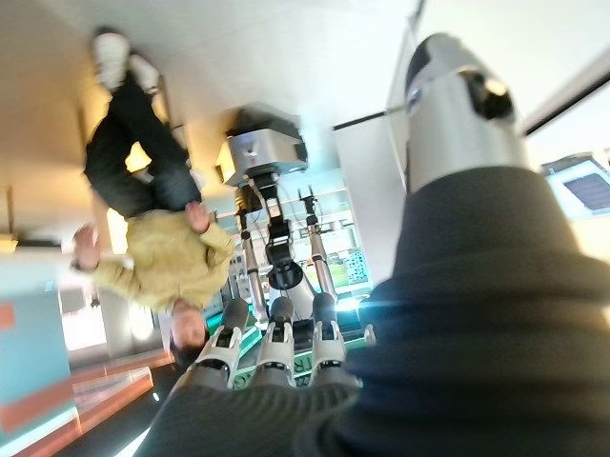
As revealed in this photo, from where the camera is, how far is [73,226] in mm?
2815

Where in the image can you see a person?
(156,238)

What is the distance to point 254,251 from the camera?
1844 millimetres

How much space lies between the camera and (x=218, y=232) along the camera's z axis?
4.559 ft

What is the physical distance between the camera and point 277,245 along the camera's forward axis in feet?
5.77
